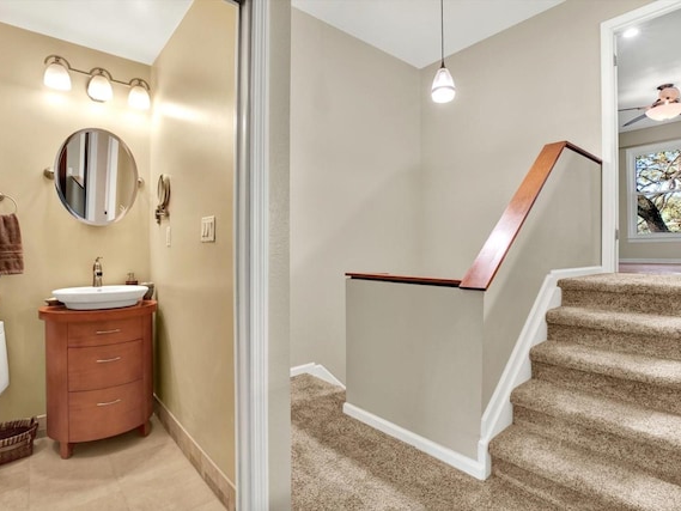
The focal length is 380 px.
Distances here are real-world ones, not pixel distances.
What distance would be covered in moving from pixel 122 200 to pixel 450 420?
2.54m

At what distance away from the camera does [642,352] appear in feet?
5.95

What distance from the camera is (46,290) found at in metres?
2.44

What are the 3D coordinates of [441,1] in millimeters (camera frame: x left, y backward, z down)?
(-790, -2905, -1986)

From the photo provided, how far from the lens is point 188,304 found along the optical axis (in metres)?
2.03

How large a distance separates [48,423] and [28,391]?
1.31ft

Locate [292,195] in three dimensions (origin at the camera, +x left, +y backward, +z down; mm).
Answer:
(367, -2924, -464)

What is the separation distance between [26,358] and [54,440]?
0.53 meters

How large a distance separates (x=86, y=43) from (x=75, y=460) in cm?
256

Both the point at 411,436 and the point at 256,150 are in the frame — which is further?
the point at 411,436

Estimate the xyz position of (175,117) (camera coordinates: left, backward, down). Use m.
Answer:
(0.97, -2.25, -0.81)

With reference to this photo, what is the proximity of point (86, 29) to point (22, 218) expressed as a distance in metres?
1.24

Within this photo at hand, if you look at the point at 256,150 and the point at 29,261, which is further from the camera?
the point at 29,261

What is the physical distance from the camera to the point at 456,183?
369cm

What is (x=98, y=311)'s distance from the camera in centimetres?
215

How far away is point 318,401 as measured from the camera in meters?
2.50

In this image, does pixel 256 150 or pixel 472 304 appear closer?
pixel 256 150

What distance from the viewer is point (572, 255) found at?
8.19 ft

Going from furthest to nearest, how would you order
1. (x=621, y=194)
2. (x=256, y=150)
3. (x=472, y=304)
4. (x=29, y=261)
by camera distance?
(x=621, y=194) → (x=29, y=261) → (x=472, y=304) → (x=256, y=150)

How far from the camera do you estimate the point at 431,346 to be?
1855 mm

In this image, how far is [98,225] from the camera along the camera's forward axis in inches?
103

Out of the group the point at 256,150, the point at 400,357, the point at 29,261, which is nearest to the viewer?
the point at 256,150

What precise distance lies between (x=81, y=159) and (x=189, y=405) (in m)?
1.78
